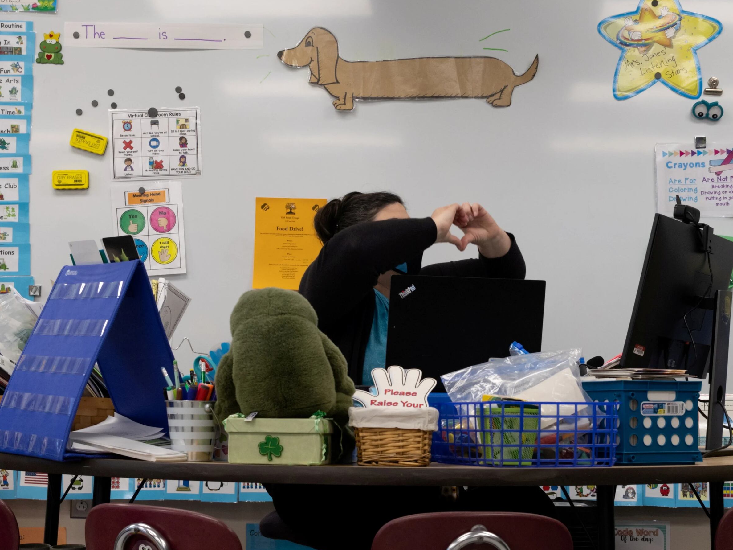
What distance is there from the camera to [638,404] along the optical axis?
1665 mm

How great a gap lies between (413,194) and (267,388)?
6.05 feet

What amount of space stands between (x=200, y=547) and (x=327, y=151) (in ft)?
6.87

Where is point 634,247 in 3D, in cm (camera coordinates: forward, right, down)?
(332, 89, -9)

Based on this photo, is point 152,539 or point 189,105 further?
point 189,105

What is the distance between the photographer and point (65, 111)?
354cm

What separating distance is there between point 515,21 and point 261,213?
3.48 feet

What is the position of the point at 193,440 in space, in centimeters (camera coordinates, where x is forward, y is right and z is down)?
(176, -30, 29)

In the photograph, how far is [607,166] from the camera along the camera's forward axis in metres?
3.33

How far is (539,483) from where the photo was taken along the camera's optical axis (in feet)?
5.16

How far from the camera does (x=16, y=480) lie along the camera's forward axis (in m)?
3.47

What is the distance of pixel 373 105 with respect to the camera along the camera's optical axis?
3.43 metres

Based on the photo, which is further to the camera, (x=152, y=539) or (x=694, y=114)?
(x=694, y=114)

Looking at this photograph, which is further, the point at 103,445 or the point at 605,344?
the point at 605,344

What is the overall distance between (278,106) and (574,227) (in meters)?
1.07

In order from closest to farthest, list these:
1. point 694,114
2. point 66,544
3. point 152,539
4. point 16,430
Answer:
point 152,539 < point 16,430 < point 66,544 < point 694,114

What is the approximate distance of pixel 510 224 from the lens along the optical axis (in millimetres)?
3360

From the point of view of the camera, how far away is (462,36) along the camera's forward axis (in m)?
3.40

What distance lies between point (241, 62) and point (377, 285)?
4.04 ft

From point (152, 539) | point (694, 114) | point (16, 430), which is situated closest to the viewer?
point (152, 539)

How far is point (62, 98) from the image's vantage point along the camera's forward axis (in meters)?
3.54

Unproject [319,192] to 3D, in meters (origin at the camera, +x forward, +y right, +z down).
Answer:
(3.43, -0.15, -0.27)

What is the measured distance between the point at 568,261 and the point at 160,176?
140 centimetres
